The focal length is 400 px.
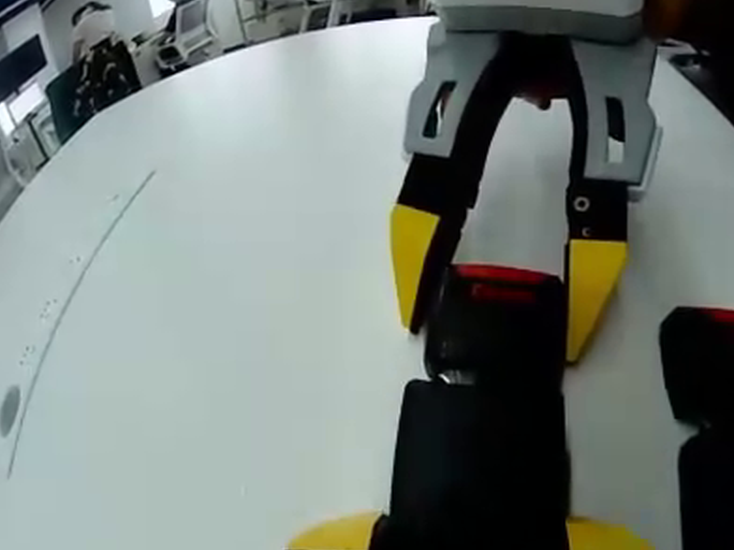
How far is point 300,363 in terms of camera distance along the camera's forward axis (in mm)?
166

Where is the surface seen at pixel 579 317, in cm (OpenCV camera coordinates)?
(7.5, 1.4, 12.6)

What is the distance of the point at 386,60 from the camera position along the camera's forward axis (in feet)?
1.366

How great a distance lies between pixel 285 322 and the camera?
18.2cm

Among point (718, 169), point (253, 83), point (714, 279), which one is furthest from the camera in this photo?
point (253, 83)

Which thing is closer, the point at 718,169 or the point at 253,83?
the point at 718,169

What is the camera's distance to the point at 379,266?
0.632 feet

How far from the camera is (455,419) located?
114 millimetres

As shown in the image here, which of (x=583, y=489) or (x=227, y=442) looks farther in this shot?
(x=227, y=442)

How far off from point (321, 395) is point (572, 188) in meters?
0.125

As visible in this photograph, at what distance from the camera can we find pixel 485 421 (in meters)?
0.111

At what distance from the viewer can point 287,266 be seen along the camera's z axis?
20.6 cm

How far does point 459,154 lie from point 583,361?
9.7 centimetres

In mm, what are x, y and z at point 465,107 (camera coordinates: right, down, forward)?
(35, -67, 143)

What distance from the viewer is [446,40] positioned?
0.473 ft

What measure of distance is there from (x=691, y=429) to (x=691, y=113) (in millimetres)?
329

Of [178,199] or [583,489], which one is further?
[178,199]

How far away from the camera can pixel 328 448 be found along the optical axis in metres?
0.140

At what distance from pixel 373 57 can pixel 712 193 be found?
39.5 centimetres

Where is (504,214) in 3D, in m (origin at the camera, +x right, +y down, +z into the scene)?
(0.072, -0.034, 0.202)

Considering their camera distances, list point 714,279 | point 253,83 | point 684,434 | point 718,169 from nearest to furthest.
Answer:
1. point 684,434
2. point 714,279
3. point 718,169
4. point 253,83

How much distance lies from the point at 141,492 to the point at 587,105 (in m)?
0.244

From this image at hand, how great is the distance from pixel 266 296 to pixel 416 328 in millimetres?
80
